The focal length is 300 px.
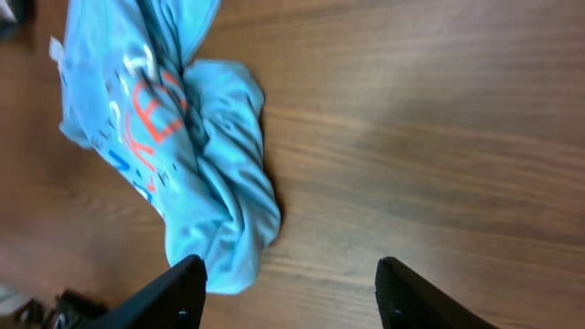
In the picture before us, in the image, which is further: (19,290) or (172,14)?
(19,290)

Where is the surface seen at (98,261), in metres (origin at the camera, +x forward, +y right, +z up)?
(0.477, -0.311, -0.160)

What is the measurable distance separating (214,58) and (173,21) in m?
0.060

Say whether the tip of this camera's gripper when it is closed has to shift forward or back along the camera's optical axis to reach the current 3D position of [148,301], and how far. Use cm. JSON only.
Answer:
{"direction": "back", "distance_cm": 3.2}

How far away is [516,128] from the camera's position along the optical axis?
0.759ft

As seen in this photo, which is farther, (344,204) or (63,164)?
(63,164)

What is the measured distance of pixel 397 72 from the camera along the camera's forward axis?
0.253 m

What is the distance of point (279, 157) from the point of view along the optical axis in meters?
0.312

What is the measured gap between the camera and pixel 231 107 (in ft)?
0.969

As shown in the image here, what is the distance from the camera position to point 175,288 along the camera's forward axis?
73mm

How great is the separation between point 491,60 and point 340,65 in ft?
0.387

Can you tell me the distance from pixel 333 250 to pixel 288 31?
226 mm

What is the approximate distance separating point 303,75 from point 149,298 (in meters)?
0.250

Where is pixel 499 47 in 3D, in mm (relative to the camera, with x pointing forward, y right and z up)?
(223, 160, 89)

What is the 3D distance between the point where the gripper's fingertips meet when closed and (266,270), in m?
0.279

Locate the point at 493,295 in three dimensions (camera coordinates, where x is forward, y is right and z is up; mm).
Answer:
(268, 186, -121)

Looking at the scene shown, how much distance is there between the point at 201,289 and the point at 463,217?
24.7 centimetres

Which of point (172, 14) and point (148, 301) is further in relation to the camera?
point (172, 14)

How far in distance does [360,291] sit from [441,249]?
0.317ft

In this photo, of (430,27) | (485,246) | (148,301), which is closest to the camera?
(148,301)

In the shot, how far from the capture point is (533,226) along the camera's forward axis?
0.797ft

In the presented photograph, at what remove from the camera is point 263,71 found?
0.972 feet

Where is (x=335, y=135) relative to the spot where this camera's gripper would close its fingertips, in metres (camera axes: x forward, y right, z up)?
(0.191, 0.044, 0.061)

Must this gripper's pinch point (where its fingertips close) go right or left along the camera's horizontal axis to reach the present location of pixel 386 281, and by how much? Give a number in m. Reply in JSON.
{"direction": "right", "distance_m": 0.028}

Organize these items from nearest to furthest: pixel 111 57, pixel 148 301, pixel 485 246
pixel 148 301, pixel 485 246, pixel 111 57

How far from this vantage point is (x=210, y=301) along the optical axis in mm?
402

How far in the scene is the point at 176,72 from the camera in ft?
1.031
